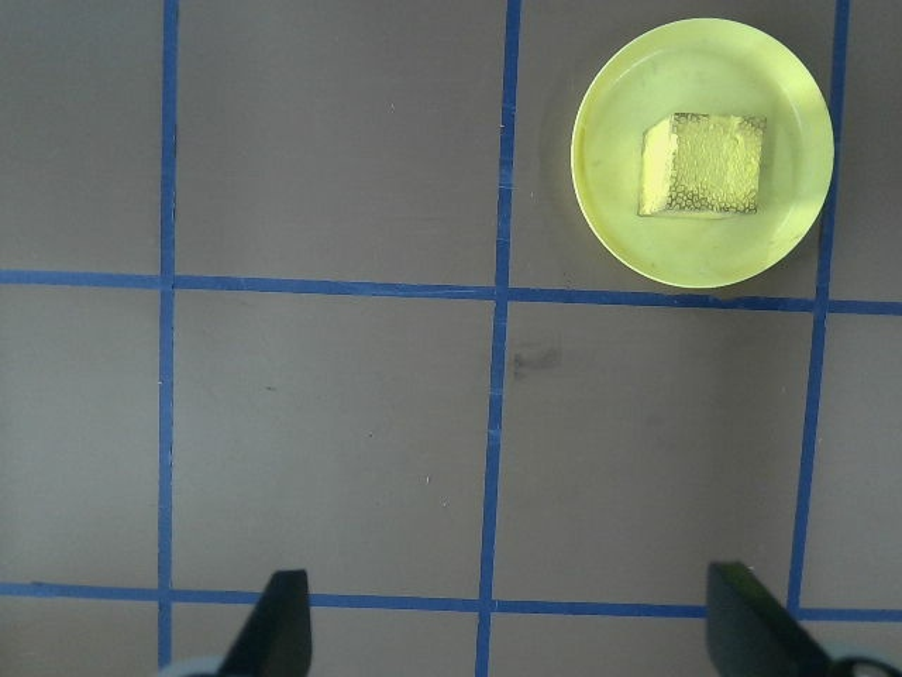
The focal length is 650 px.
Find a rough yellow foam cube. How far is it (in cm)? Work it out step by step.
Position in the image: (699, 158)
Edges: (641, 162), (758, 169)
Size in the image = √((758 − 641)² + (169 − 162)²) = 117 px
Physical size ≈ 7.8 cm
Depth = focal length × physical size ÷ size in the image = 650 × 7.8 ÷ 117 = 43.3 cm
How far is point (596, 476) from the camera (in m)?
0.49
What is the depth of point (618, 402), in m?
0.49
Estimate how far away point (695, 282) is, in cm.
46.2
